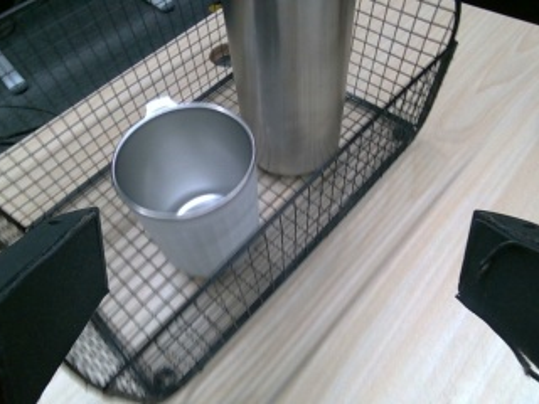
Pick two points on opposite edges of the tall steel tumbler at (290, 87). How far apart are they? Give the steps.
True size ≈ 7.7 cm
Edges: (238, 87), (344, 87)
Apparent size = 344 − 238 = 106 px
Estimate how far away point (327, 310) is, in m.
0.267
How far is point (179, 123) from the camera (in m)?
0.263
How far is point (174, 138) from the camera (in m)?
0.272
